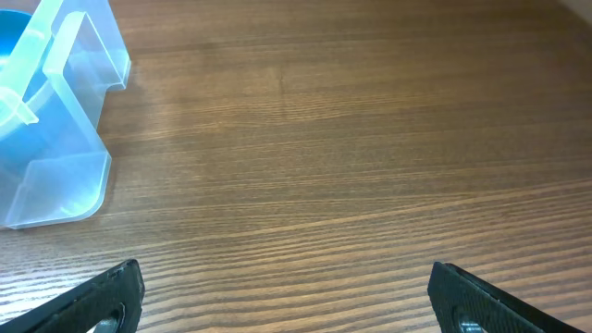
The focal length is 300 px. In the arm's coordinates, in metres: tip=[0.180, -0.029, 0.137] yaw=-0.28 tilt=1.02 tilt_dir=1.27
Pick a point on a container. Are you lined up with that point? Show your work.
Container: pixel (65, 58)
Spot straight below the gripper: (286, 327)
Offset right in the image: about -0.178 m
Offset up in the image: about 0.175 m
Image right, in the arm's axes = (cos(yaw), sin(yaw)) = (cos(-0.28), sin(-0.28)) = (0.961, -0.276)
Image up, in the arm's axes = (-sin(yaw), cos(yaw)) = (0.276, 0.961)
Move = offset right * image right + offset up * image up = -0.178 * (0.961, -0.276) + 0.175 * (0.276, 0.961) = (-0.123, 0.217) m
Target = tip + move = (0.180, -0.029) + (-0.123, 0.217) = (0.057, 0.188) m
Length of the move = sqrt((-0.123)^2 + 0.217^2) = 0.249 m
Lined up (within 0.02 m)? 0.249 >= 0.02, so no
